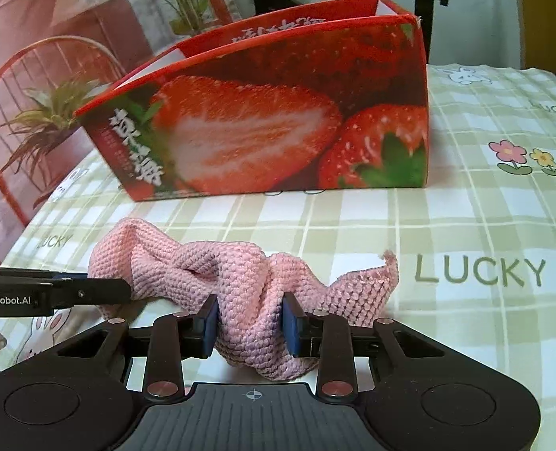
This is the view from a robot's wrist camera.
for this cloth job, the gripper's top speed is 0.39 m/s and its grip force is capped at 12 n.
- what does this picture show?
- a black gripper is at a crumpled pink cloth on a checked tablecloth, with a strawberry-printed box behind it.
- Is the surface at 377,44 located more distant from the camera compared to the surface at 371,161?
- nope
- Which is further into the scene, the box at pixel 264,133 or the tablecloth at pixel 463,233? Reply in plain English.
- Of the box at pixel 264,133 and the tablecloth at pixel 463,233, the more remote from the camera is the box.
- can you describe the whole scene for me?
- a bunched-up pink cloth lies on a table covered with a pale green and white checked tablecloth that has flowers and the word lucky on it. black gripper fingers reach in from the bottom, and a red box with strawberry pictures sits behind the cloth. a plant and what looks like a reddish chair can be seen in the background.
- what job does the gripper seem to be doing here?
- it looks like it's picking up or handling the pink cloth.
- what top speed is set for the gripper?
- the top speed is set to 0.39 m/s.
